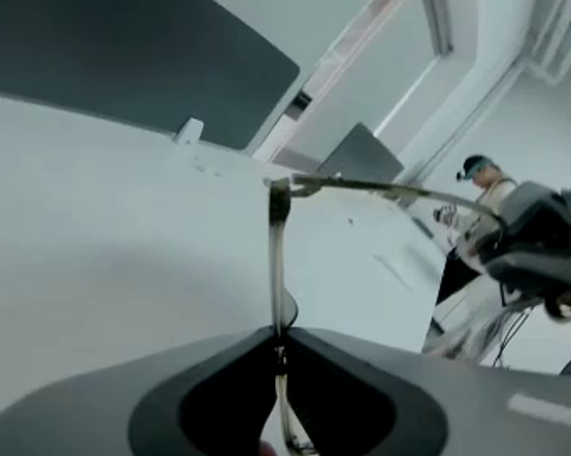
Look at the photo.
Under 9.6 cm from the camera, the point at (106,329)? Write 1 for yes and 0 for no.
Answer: 0
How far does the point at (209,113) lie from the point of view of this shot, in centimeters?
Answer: 46.4 cm.
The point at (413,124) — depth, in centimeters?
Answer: 159.3 cm.
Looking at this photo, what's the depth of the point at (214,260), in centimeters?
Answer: 32.3 cm.
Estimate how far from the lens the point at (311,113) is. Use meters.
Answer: 1.092 m.
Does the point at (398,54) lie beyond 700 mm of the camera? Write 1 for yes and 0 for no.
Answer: 1
